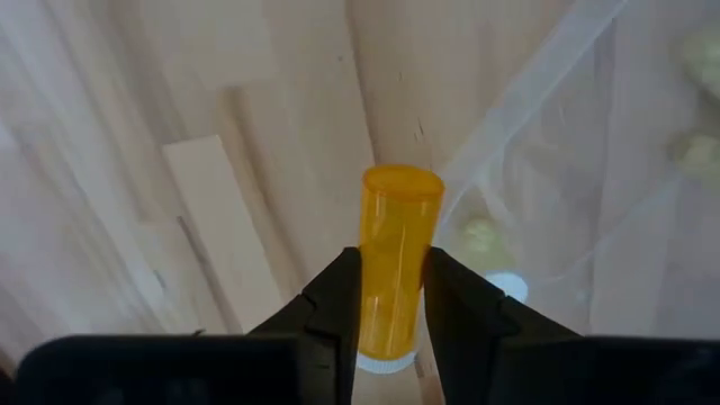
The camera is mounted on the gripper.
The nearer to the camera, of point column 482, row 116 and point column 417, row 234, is point column 417, row 234.
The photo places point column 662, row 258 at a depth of 25 centimeters.
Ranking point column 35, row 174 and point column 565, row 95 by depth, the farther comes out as point column 35, row 174.
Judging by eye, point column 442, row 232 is 25 centimeters from the camera.
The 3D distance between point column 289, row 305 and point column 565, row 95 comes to 21 centimeters.
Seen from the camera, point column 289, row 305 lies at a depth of 7 centimeters.
